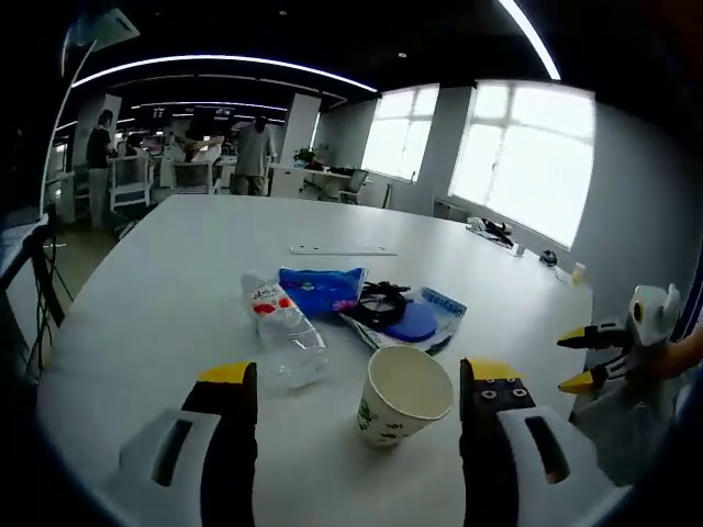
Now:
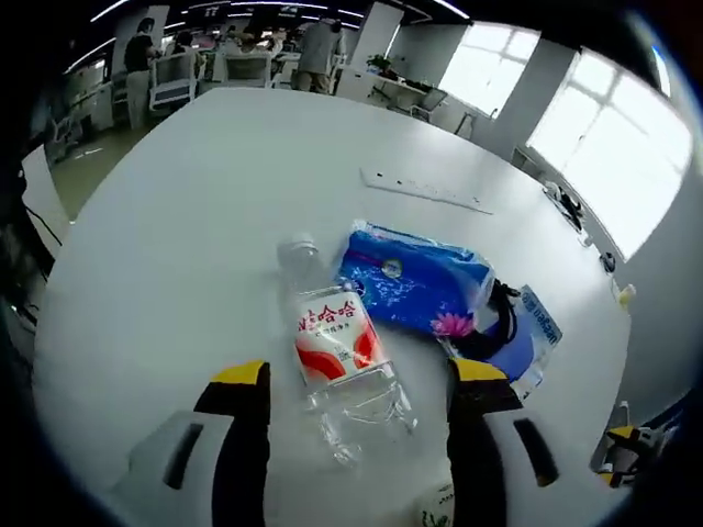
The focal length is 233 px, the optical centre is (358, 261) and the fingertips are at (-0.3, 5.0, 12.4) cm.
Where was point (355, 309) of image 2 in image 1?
[289, 303]
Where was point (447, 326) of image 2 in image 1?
[342, 305]
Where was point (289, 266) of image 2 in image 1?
[246, 283]
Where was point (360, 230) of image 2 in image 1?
[285, 268]
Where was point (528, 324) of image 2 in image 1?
[429, 308]
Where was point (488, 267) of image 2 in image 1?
[363, 269]
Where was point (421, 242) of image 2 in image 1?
[324, 270]
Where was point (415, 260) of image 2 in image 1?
[320, 278]
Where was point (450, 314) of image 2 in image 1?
[345, 300]
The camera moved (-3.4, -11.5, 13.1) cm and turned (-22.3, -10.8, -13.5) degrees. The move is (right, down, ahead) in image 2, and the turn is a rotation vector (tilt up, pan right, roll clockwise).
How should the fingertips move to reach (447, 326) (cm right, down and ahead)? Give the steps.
In image 1: (342, 305)
Lens distortion: small
With the camera's turn undone = (342, 305) rotated by (22.3, 10.8, 13.5) degrees = (387, 214)
Parallax in y = 214 - 326 = -112 px
Pixels from centre = 214 - 261 = -47 px
Depth = (focal length * move down - pixels from centre * move ahead) / parallax = (233 * (-11.5) - (-47) * 13.1) / (-112) = (-2679.5 - (-615.7)) / (-112) = -2063.8 / (-112) = 18.4 cm
Right of the camera ~ 7.7 cm
Down from the camera ~ 5.6 cm
From the fingertips = (right, down, depth) - fingertips = (7.7, 5.6, 18.4) - (-0.3, 5.0, 12.4) = (8.0, 0.6, 6.0) cm
Would closing now pinch that exact spot? no
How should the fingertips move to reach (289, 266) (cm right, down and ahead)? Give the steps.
In image 1: (246, 283)
Lens distortion: small
With the camera's turn undone = (246, 283) rotated by (22.3, 10.8, 13.5) degrees = (300, 170)
Parallax in y = 170 - 266 = -96 px
Pixels from centre = 170 - 261 = -91 px
Depth = (focal length * move down - pixels from centre * move ahead) / parallax = (233 * (-11.5) - (-91) * 13.1) / (-96) = (-2679.5 - (-1192.1)) / (-96) = -1487.4 / (-96) = 15.5 cm
Right of the camera = (x - centre x) * depth / focal length = (289 - 358) * 15.5 / 233 = -4.6 cm
Down from the camera = (y - centre y) * depth / focal length = (266 - 261) * 15.5 / 233 = 0.3 cm
From the fingertips = (right, down, depth) - fingertips = (-4.6, 0.3, 15.5) - (-0.3, 5.0, 12.4) = (-4.3, -4.7, 3.1) cm
Would closing now pinch that exact spot? no
